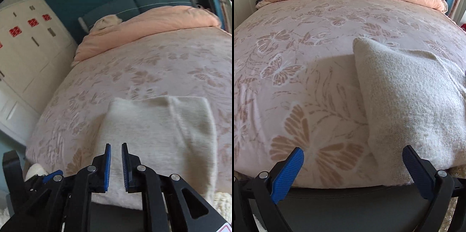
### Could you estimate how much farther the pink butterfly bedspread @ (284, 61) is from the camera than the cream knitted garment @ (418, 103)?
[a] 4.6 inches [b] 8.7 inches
a

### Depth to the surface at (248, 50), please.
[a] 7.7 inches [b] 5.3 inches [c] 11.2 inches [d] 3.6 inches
c

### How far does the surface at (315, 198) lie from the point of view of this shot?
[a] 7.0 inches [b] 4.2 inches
a

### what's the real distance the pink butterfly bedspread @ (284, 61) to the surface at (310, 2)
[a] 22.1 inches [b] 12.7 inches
a

